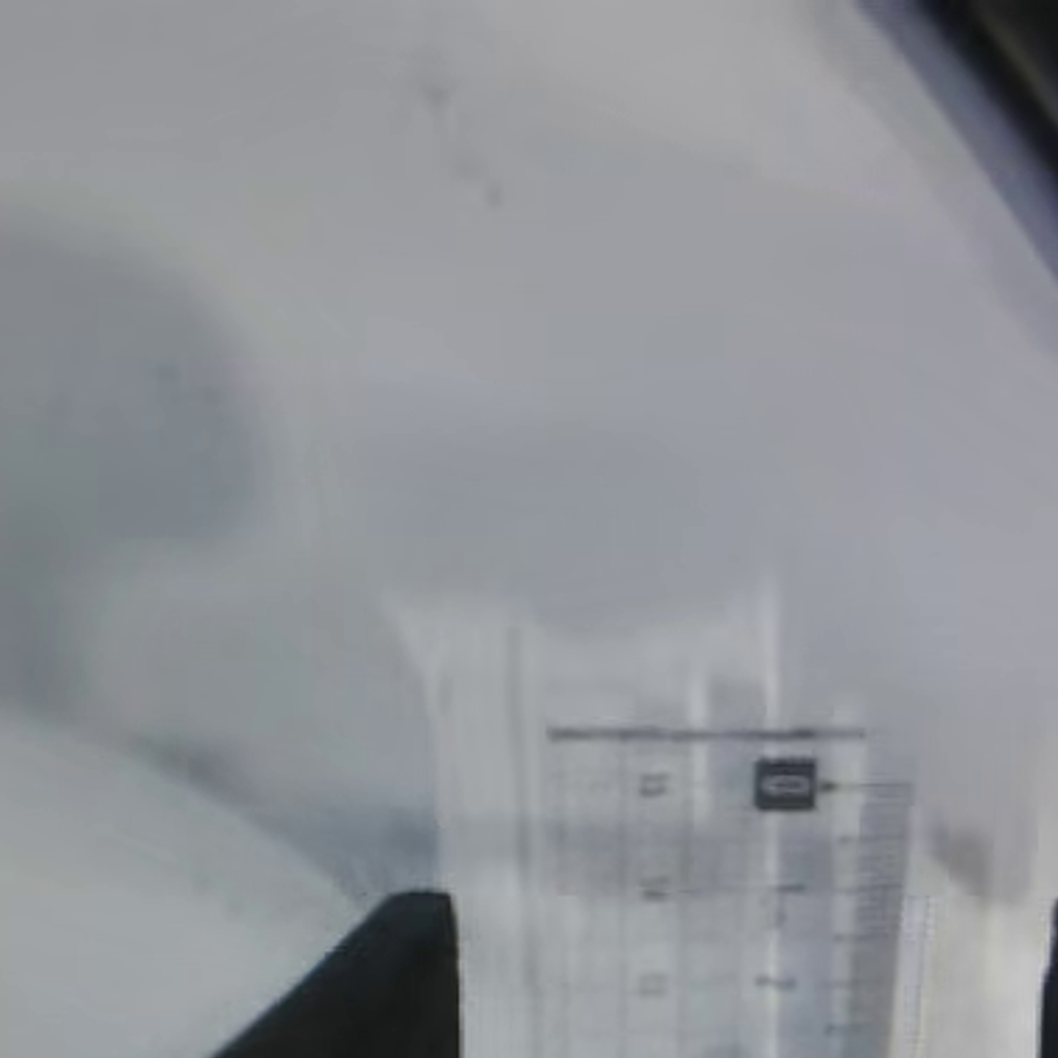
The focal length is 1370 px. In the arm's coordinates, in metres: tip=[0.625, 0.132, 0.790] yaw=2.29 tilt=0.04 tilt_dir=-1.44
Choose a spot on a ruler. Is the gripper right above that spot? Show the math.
Ruler: at (726, 953)
Where the gripper would land: (756, 901)
Offset right in the image ≈ -0.003 m
Offset up in the image ≈ -0.005 m
Image right, in the arm's axes = (cos(yaw), sin(yaw)) = (cos(2.29), sin(2.29)) = (-0.659, 0.752)
Image up, in the arm's axes = (-sin(yaw), cos(yaw)) = (-0.752, -0.659)
Move = offset right * image right + offset up * image up = -0.003 * (-0.659, 0.752) + (-0.005) * (-0.752, -0.659) = (0.006, 0.001) m
Goal = tip + move = (0.625, 0.132) + (0.006, 0.001) = (0.631, 0.133) m
Length of the move = sqrt(0.006^2 + 0.001^2) = 0.006 m
Lined up (within 0.02 m)? 0.006 < 0.02, so yes
